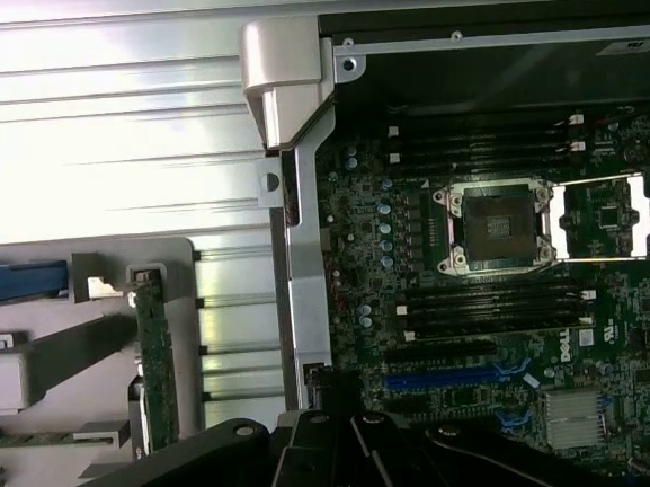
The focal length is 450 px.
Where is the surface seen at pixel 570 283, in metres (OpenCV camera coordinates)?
(0.197, 0.032, 0.359)

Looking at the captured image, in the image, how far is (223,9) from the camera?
365mm

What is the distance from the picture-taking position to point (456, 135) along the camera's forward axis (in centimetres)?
35.6

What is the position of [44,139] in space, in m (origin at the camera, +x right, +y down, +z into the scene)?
(-0.234, -0.087, 0.362)

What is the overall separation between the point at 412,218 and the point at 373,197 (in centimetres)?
3.5

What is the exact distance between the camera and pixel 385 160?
13.87 inches

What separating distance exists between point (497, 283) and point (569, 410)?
4.67 inches

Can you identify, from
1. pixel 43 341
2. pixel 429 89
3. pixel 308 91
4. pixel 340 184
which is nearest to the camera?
pixel 308 91

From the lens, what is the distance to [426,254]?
1.168ft

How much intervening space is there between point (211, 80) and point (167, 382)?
0.243 m

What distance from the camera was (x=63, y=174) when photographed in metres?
0.362

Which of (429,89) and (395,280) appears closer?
(429,89)

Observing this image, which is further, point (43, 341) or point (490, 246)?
point (490, 246)

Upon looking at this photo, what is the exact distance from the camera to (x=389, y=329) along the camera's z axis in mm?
354

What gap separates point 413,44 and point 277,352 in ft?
0.841

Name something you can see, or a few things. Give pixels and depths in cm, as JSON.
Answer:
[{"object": "gpu", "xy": [154, 354], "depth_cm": 30.4}, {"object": "tray", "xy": [177, 257], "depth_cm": 36.1}]

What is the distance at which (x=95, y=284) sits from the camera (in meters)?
0.343

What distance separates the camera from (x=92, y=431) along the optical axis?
33.7 centimetres
